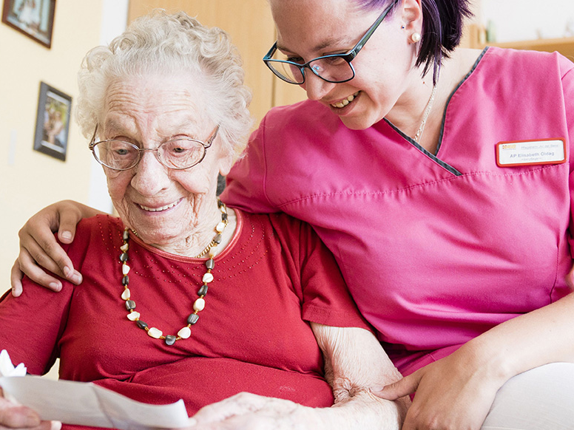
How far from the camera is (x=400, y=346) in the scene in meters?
1.29

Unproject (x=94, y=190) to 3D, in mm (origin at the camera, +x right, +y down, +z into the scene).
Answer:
(-817, -101, 3036)

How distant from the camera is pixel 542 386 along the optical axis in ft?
3.24

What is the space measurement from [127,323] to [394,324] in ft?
1.53

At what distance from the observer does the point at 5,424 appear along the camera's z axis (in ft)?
2.77

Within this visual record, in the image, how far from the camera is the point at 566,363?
41.5 inches

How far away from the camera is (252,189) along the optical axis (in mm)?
1383

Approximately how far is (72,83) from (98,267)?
1.77 metres

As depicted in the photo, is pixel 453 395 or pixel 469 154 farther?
pixel 469 154

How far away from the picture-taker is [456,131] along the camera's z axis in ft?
4.23

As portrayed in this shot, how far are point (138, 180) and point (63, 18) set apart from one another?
1.86 m

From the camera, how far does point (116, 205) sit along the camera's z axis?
1.26 m

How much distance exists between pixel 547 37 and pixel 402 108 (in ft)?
7.52

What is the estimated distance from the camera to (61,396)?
2.36ft

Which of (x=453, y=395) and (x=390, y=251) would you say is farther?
(x=390, y=251)

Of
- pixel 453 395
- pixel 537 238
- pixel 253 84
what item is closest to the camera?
pixel 453 395

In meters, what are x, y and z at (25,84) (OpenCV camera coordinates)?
(-0.92, -0.46, 2.55)

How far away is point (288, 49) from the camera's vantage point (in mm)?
1201

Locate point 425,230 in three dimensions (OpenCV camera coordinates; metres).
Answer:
(0.25, 0.03, 1.25)

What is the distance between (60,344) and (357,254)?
0.54 m

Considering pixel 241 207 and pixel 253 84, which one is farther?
pixel 253 84

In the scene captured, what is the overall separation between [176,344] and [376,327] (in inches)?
14.1

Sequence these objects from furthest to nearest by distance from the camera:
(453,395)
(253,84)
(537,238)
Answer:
(253,84) > (537,238) > (453,395)
